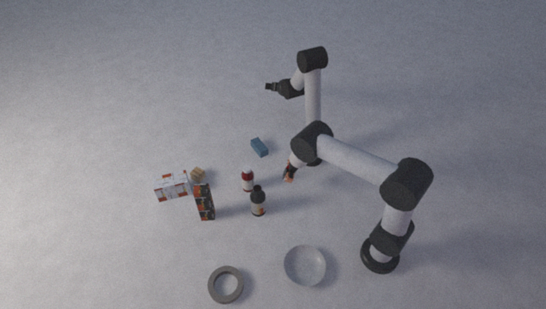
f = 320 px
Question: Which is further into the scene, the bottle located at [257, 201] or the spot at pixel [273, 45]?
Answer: The spot at pixel [273, 45].

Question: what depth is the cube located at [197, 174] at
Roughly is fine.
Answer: 125 centimeters.

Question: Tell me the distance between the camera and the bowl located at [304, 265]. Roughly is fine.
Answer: 104 centimeters.

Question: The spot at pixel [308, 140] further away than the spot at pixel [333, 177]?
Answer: Nope.

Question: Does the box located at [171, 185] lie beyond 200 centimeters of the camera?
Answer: Nope.

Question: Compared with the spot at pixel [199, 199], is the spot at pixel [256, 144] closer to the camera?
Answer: Nope.

